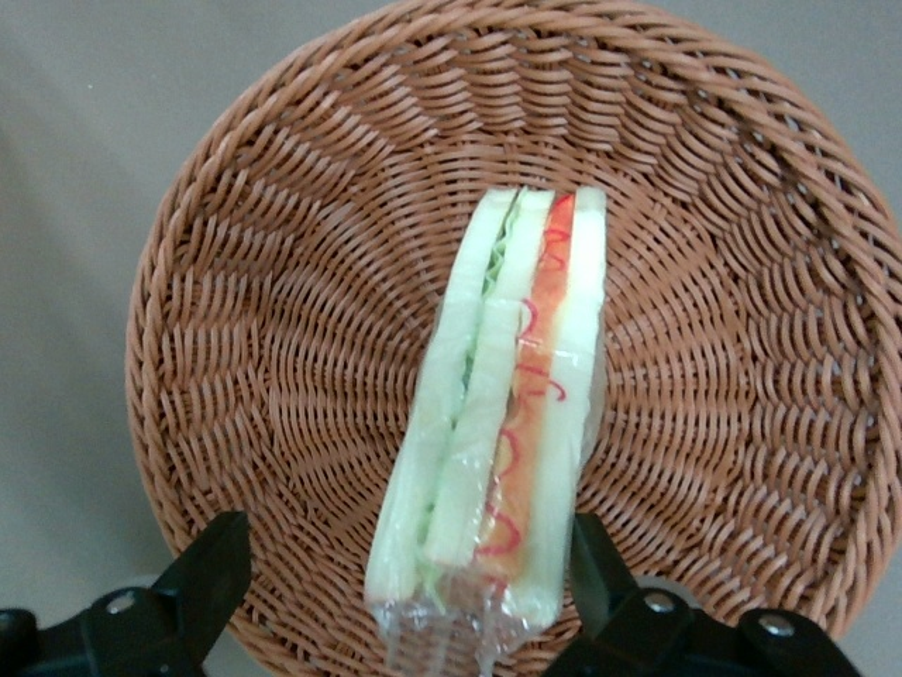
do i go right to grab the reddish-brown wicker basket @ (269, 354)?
No.
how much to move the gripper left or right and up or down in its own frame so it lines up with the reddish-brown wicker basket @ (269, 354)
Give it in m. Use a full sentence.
The sideways and vertical offset from the gripper's axis to the reddish-brown wicker basket @ (269, 354) is 0.074 metres to the left and 0.032 metres up.
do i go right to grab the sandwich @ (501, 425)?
Yes.
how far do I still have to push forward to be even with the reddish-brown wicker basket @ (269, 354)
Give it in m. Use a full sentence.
In the pointing direction, the distance still to close between the jaws and the reddish-brown wicker basket @ (269, 354) is 0.100 metres.
